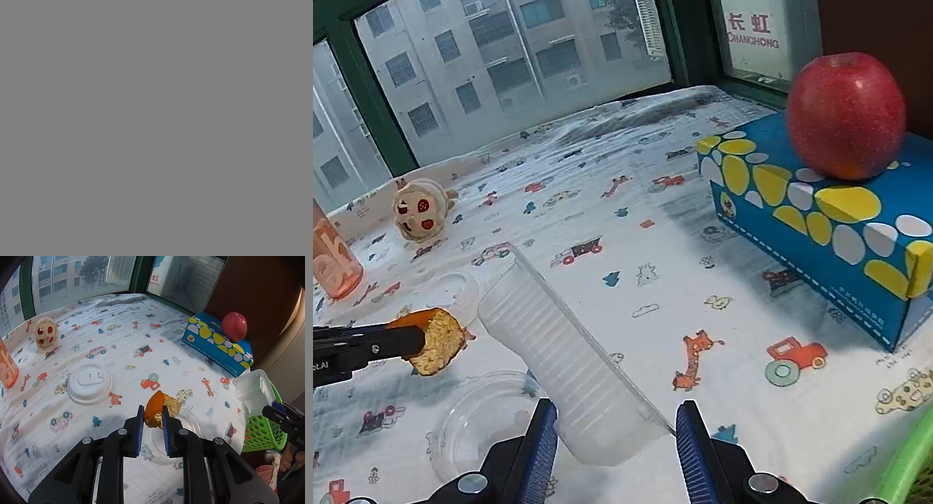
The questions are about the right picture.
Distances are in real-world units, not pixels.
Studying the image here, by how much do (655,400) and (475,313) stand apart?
0.210 m

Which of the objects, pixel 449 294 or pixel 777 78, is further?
pixel 777 78

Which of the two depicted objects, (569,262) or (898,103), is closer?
(898,103)

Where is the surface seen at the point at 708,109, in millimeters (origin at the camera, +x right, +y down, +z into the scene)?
(150, -257, 657)

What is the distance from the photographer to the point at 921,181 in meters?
0.206

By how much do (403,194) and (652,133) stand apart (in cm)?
39.3

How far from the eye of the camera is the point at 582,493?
19.4 centimetres

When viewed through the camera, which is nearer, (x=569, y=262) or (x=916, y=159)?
(x=916, y=159)

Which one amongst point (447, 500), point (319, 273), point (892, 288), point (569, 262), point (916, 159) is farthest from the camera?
point (319, 273)

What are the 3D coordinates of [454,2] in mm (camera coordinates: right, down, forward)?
(-297, -476, 568)

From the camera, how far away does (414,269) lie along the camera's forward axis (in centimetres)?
47.1

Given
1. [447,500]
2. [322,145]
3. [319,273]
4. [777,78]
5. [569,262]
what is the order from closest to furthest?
1. [447,500]
2. [569,262]
3. [319,273]
4. [322,145]
5. [777,78]

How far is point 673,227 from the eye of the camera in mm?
388

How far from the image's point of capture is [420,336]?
22.6 centimetres

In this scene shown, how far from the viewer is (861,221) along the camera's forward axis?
0.631ft

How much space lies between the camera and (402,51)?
573 millimetres

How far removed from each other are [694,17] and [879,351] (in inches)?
28.75

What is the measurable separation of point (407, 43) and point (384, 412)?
2.077 feet

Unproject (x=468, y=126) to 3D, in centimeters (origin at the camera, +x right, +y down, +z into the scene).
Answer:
(-29.9, -25.5, 70.3)

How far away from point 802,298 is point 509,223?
36.2 centimetres

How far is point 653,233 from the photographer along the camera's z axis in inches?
15.30

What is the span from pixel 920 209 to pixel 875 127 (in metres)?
0.054

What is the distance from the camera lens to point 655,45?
758 mm
